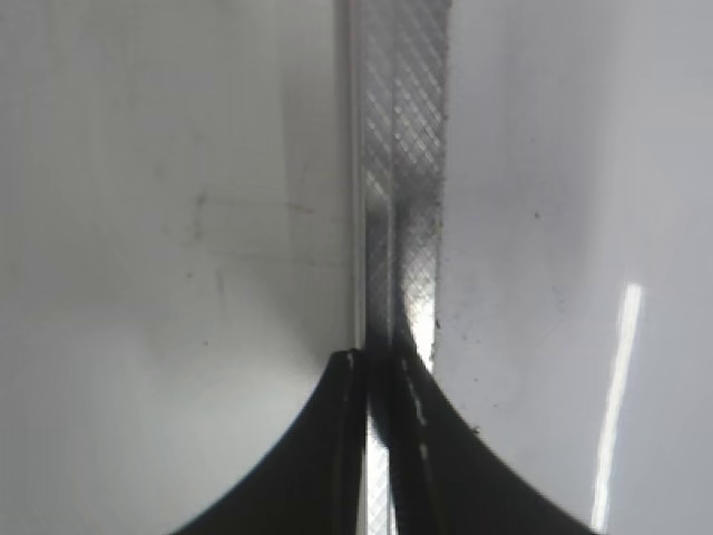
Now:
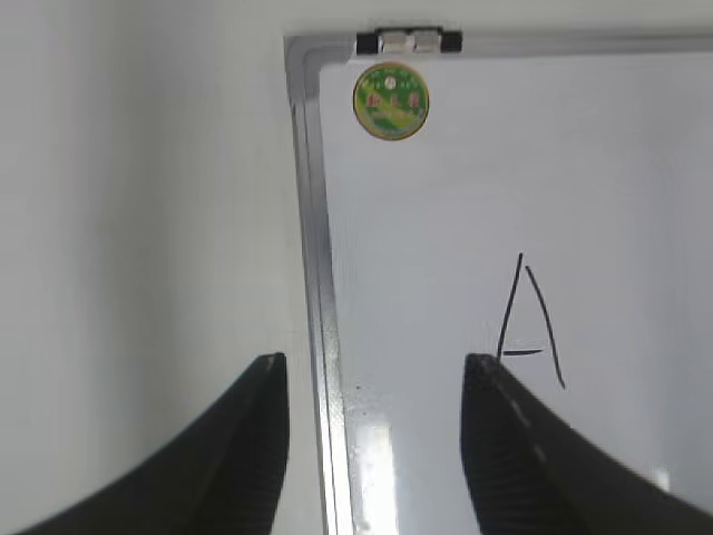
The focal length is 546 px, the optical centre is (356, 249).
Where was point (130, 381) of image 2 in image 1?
out of view
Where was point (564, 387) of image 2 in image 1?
out of view
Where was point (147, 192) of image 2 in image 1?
out of view
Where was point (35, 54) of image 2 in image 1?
out of view
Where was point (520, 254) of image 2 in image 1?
out of view
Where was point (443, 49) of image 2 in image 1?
out of view
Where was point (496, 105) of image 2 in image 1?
out of view
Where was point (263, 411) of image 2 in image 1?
on the gripper
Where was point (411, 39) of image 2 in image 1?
out of view
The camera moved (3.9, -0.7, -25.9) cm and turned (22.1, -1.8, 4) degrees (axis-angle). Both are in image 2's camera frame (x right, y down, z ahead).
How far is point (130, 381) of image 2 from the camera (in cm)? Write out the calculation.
Same point in image 1: out of view, so can't triangulate
Depth by eye: about 35.4 cm
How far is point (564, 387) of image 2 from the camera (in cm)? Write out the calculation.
Same point in image 1: out of view, so can't triangulate
Depth by eye: about 38.7 cm
